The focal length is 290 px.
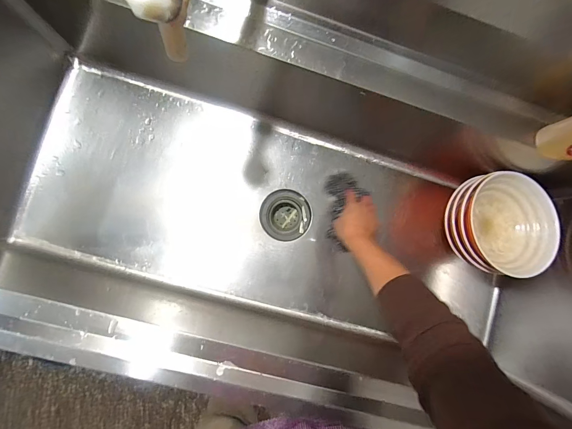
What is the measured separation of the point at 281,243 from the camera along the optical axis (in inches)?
25.54

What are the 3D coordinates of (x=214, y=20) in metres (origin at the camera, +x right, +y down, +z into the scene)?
(-0.105, -0.284, 0.430)

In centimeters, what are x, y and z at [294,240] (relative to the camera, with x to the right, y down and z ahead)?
(2.0, 5.8, 65.2)

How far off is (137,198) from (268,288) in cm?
34.2

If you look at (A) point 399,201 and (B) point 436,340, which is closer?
(B) point 436,340

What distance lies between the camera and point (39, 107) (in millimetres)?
593

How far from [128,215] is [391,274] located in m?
0.536

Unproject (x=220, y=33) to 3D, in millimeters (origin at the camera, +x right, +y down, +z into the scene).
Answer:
(-96, -267, 431)

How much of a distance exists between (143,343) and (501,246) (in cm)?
69.4

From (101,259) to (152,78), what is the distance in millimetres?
399

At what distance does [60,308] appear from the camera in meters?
0.378

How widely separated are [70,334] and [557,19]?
857 mm

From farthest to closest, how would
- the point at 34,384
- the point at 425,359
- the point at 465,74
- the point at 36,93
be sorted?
the point at 34,384, the point at 36,93, the point at 465,74, the point at 425,359

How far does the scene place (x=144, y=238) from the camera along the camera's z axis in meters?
0.622

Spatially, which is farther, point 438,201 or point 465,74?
point 438,201

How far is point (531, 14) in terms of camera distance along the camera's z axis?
0.489 m

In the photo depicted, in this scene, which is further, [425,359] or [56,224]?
[56,224]

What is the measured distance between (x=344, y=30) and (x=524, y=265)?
55.5 cm

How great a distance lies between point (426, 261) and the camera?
0.699 meters

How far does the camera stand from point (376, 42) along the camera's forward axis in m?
0.453

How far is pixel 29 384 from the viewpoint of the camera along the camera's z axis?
107.5 centimetres

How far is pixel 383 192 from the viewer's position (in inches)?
27.26

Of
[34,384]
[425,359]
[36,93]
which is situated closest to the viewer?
[425,359]
